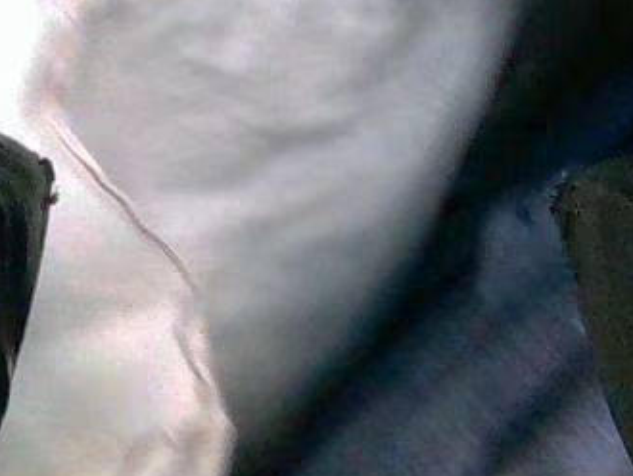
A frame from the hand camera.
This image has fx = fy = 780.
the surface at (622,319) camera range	9.3 cm
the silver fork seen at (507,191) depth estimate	no silver fork in this image
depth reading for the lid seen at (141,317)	not visible
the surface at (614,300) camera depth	9.4 cm
